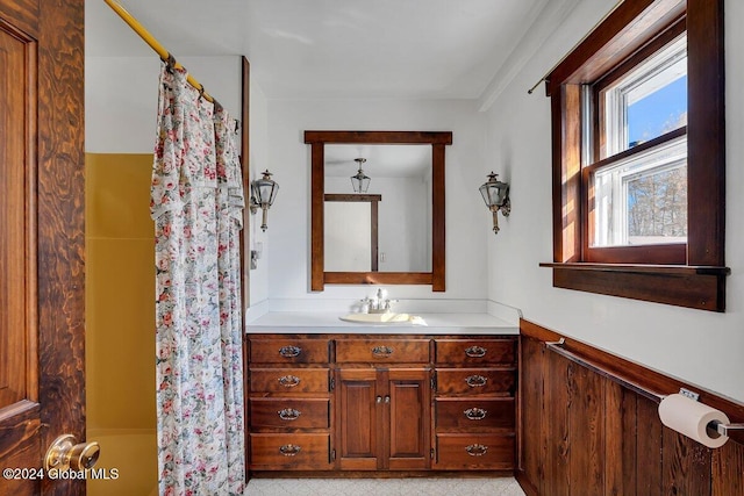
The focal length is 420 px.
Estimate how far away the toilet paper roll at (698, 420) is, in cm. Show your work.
Edge pixels: (659, 404), (728, 438)
Real span ≈ 19.0 cm
Span in the image = √((728 − 659)² + (438 − 404)²) = 77 px
Distance = focal length × real span / span in the image = 420 × 19.0 / 77 = 103.6 cm
